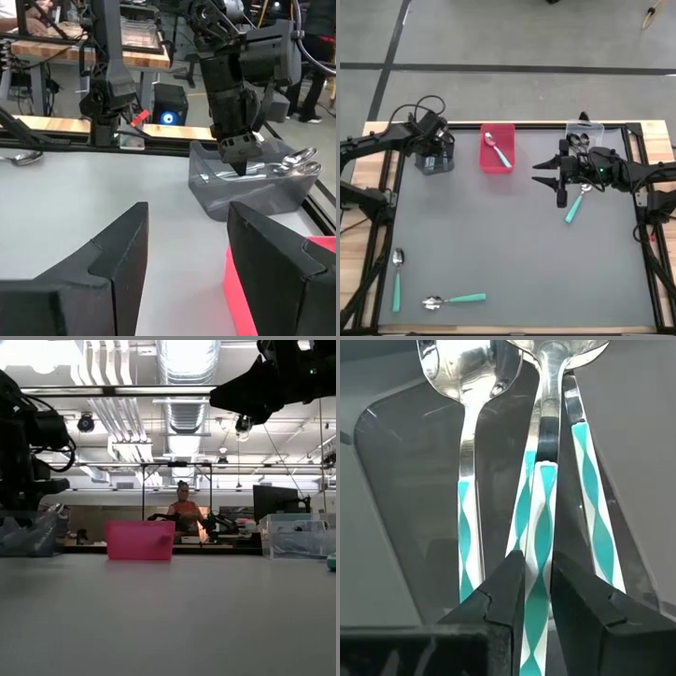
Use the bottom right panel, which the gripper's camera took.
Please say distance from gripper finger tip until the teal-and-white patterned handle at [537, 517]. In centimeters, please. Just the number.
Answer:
1.9
